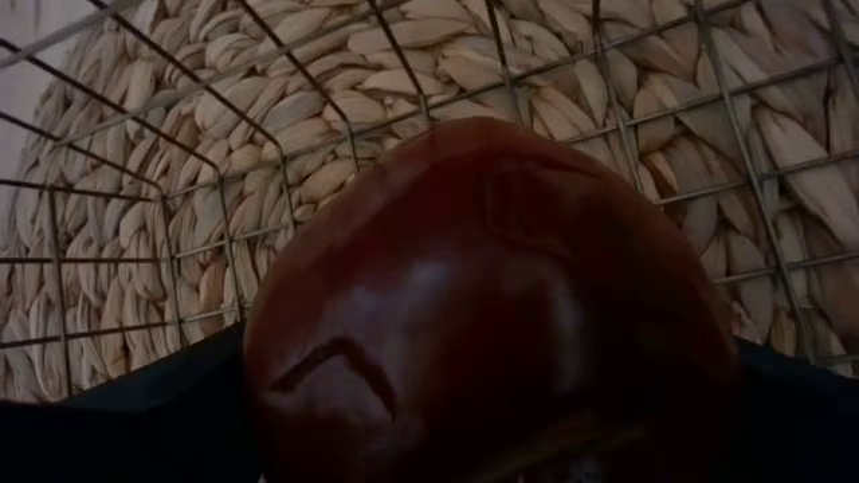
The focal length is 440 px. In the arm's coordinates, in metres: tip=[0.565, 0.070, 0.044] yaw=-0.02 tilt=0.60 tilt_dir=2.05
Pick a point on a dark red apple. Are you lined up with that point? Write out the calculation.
Dark red apple: at (497, 309)
Going straight down, the gripper lands at: (472, 321)
Error right in the picture: about 0.016 m
Error up in the picture: about 0.001 m
Picture right, in the arm's axes = (cos(yaw), sin(yaw)) = (cos(-0.02), sin(-0.02)) = (1.000, -0.020)
Picture up, in the arm's axes = (-sin(yaw), cos(yaw)) = (0.020, 1.000)
Move = error right * picture right + error up * picture up = 0.016 * (1.000, -0.020) + 0.001 * (0.020, 1.000) = (0.016, 0.001) m
Target = tip + move = (0.565, 0.070) + (0.016, 0.001) = (0.581, 0.071) m
Length of the move = sqrt(0.016^2 + 0.001^2) = 0.016 m
Lined up (within 0.02 m)? 0.016 < 0.02, so yes
